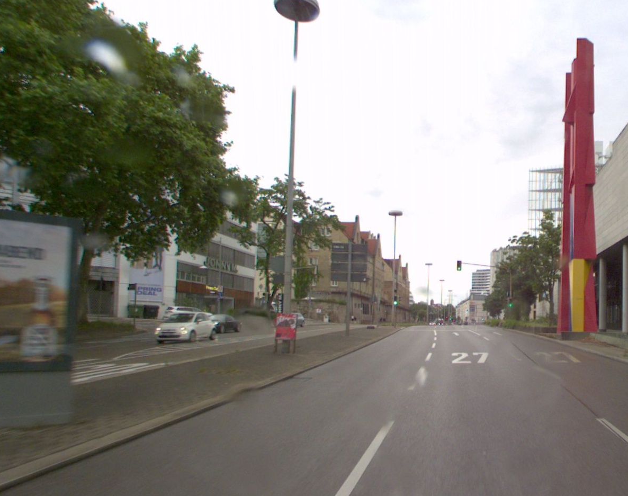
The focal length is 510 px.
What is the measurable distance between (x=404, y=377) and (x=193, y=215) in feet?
90.8

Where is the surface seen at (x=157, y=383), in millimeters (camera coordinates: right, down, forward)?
(-2761, 2550, 10686)

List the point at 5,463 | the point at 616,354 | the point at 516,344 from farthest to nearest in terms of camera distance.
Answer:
1. the point at 516,344
2. the point at 616,354
3. the point at 5,463

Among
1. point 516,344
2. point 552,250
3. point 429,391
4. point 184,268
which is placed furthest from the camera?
point 184,268

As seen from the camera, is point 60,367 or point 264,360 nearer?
point 60,367

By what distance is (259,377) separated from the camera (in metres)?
12.2

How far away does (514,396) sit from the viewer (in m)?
8.34

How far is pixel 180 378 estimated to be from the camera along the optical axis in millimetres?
11445

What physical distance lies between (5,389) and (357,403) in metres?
4.51

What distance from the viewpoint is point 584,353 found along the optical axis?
16259mm

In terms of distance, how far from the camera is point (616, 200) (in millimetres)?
35432

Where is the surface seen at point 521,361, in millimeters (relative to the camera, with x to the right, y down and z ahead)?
(6238, 3359, 14490)

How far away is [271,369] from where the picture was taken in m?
13.5

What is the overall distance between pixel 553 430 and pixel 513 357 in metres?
10.3

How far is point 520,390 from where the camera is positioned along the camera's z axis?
8.88 meters

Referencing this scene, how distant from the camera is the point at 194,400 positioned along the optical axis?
9.21m

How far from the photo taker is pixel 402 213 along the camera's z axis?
54451 mm

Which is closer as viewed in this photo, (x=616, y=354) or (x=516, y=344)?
(x=616, y=354)

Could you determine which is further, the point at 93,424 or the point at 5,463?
the point at 93,424

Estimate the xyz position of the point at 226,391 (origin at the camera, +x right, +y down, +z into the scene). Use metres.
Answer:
(-1.50, 2.66, 10.20)

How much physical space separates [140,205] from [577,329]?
27134 millimetres

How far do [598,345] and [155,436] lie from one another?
56.5ft

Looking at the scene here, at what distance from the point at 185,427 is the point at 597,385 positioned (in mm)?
7420
